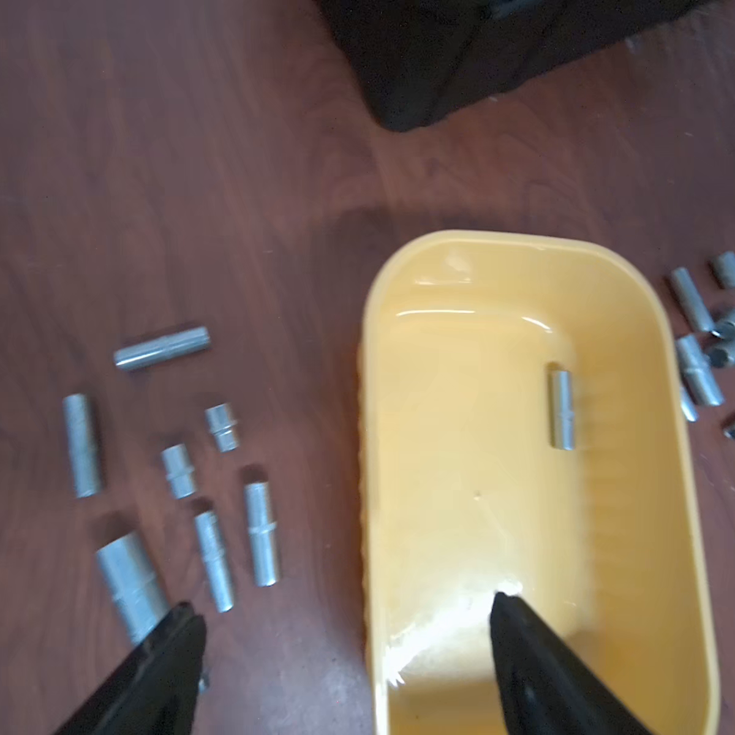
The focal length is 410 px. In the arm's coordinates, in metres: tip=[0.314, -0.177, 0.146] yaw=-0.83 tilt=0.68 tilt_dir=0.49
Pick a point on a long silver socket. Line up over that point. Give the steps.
Long silver socket: pixel (191, 340)
Where the gripper would land: (305, 522)
Offset right in the image ≈ -0.063 m
Offset up in the image ≈ 0.089 m
Image right, in the arm's axes = (cos(yaw), sin(yaw)) = (cos(-0.83), sin(-0.83)) = (0.675, -0.738)
Image up, in the arm's axes = (-sin(yaw), cos(yaw)) = (0.738, 0.675)
Move = offset right × image right + offset up × image up = -0.063 × (0.675, -0.738) + 0.089 × (0.738, 0.675) = (0.023, 0.107) m
Goal = tip + move = (0.314, -0.177) + (0.023, 0.107) = (0.337, -0.070) m
Distance to move = √(0.023² + 0.107²) = 0.109 m
Lined up to begin with (within 0.02 m)? 0.109 ≥ 0.02, so no
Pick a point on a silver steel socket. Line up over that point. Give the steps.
Silver steel socket: pixel (76, 407)
Where the gripper would land: (305, 522)
Offset right in the image ≈ -0.114 m
Offset up in the image ≈ 0.056 m
Image right, in the arm's axes = (cos(yaw), sin(yaw)) = (cos(-0.83), sin(-0.83)) = (0.675, -0.738)
Image up, in the arm's axes = (-sin(yaw), cos(yaw)) = (0.738, 0.675)
Move = offset right × image right + offset up × image up = -0.114 × (0.675, -0.738) + 0.056 × (0.738, 0.675) = (-0.036, 0.122) m
Goal = tip + move = (0.314, -0.177) + (-0.036, 0.122) = (0.278, -0.055) m
Distance to move = √((-0.036)² + 0.122²) = 0.127 m
Lined up to begin with (within 0.02 m)? 0.127 ≥ 0.02, so no
